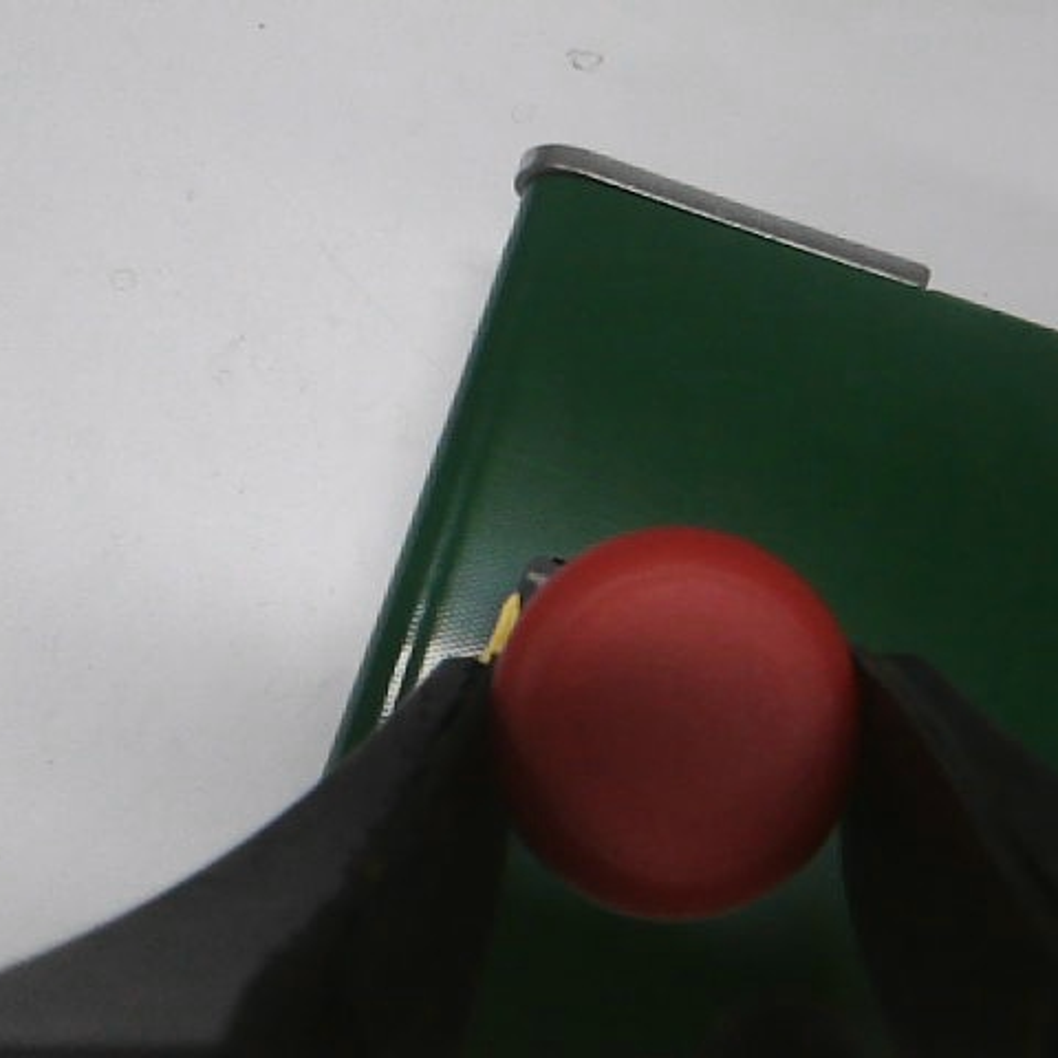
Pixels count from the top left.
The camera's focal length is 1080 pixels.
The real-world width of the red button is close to 0.038 metres.
